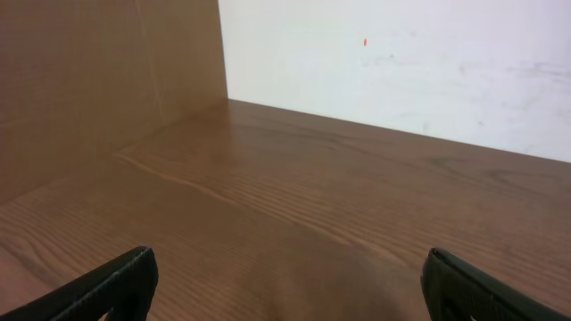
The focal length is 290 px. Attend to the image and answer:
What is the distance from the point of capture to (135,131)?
566mm

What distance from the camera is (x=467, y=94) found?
51.9 cm

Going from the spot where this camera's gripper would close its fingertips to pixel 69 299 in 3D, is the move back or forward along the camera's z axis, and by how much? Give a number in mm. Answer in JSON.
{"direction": "back", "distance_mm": 34}

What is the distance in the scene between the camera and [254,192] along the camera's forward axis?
425 mm

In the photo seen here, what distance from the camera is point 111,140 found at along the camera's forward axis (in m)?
0.528

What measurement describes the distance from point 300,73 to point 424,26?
0.862 feet

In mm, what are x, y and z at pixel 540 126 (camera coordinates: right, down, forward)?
(431, -59, 489)

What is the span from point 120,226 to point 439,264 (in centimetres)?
38.1

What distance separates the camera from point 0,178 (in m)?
0.400

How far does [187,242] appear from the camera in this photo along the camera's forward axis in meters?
0.342

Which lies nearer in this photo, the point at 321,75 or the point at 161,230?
the point at 161,230

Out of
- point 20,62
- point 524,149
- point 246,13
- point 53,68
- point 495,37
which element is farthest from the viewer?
point 246,13

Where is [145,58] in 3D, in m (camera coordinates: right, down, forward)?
(-0.271, -0.196, 0.552)

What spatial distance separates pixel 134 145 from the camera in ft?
1.822

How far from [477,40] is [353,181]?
0.318 meters

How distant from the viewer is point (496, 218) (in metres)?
0.372

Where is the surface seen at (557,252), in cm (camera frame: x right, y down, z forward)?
(30.4, 10.4, 32.3)

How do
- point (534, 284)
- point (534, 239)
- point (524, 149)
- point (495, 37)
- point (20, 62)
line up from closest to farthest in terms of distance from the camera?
1. point (534, 284)
2. point (534, 239)
3. point (20, 62)
4. point (495, 37)
5. point (524, 149)

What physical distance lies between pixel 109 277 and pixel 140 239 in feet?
1.016

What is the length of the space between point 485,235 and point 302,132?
1.189ft

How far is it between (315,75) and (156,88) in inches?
13.19

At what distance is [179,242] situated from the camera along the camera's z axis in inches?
13.46

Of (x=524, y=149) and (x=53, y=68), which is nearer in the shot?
(x=53, y=68)

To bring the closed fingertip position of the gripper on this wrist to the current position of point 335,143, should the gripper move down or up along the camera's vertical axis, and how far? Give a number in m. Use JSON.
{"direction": "up", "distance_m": 0.067}

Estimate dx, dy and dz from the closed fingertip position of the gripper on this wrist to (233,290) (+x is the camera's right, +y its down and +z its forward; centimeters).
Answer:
(-5.3, 9.5, 19.1)

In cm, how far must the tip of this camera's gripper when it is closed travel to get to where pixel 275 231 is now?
26.6

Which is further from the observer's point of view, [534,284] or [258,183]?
[258,183]
